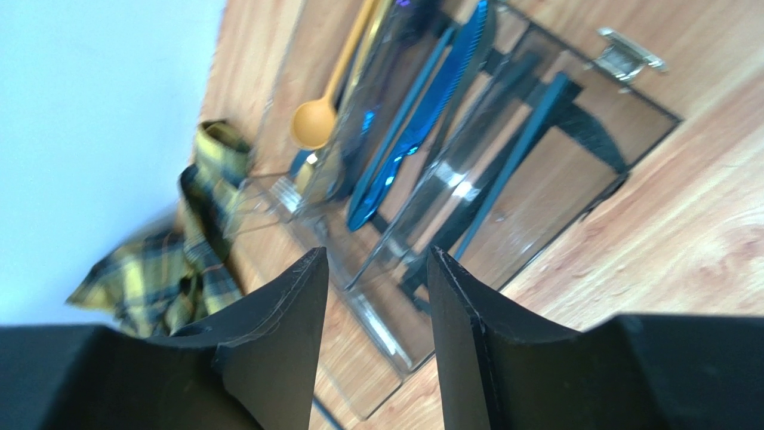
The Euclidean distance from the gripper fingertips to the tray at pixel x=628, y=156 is 169 millimetres.
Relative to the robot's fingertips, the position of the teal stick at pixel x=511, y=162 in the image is higher.
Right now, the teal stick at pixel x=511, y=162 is 156 millimetres from the gripper tips.
